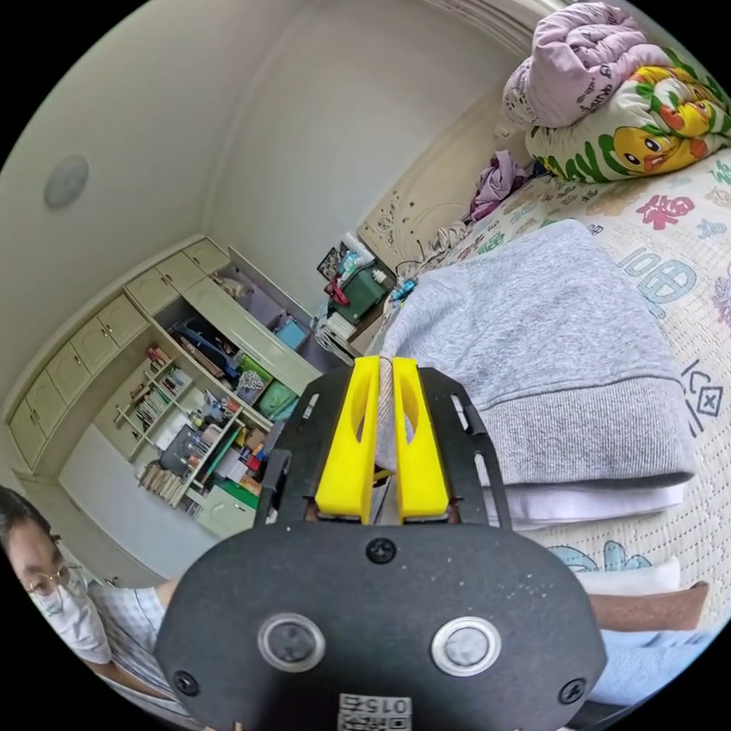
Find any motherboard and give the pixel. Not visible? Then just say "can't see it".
can't see it
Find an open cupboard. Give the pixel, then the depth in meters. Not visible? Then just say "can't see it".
(220, 374), 2.1 meters
